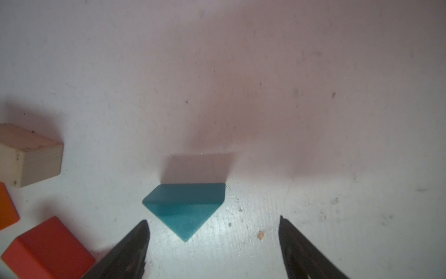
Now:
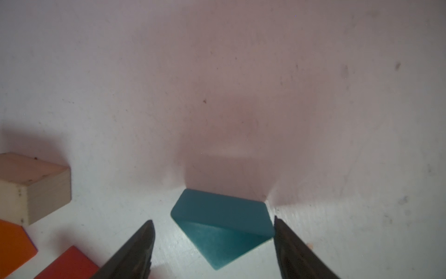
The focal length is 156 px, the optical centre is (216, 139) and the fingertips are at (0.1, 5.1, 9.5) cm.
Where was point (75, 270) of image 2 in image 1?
[54, 237]
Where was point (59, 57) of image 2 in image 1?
[68, 48]
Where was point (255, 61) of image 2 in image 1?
[229, 75]
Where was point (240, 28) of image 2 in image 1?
[220, 48]
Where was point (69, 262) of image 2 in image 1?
[47, 231]
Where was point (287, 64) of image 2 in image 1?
[253, 81]
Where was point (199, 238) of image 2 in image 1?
[168, 216]
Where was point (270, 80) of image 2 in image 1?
[239, 92]
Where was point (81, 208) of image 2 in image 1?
[68, 182]
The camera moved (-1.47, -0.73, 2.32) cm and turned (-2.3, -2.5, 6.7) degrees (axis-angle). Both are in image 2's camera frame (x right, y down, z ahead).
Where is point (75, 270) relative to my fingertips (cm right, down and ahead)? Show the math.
Match in image 1: (54, 237)
Lens distortion: small, but non-square pixels can throw off triangulation
Depth by eye: about 12.8 cm
Right of the camera: about -11.6 cm
Down from the camera: about 10.0 cm
From the fingertips = (right, down, depth) - fingertips = (-11.6, 10.0, 12.8) - (0.1, 5.1, 9.5) = (-11.7, 4.9, 3.3) cm
Between the fingers? no
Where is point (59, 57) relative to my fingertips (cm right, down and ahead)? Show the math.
Match in image 1: (68, 48)
Lens distortion: small
Corrected for the turn = (68, 48) rotated by (2.3, 2.5, -6.7) degrees = (68, 61)
Shift in x = 68 - 59 = 9 px, too small to triangulate
Depth by eye: about 11.0 cm
Right of the camera: about -11.1 cm
Down from the camera: about -5.4 cm
From the fingertips = (right, down, depth) - fingertips = (-11.1, -5.4, 11.0) - (0.1, 5.1, 9.5) = (-11.2, -10.5, 1.5) cm
Between the fingers? no
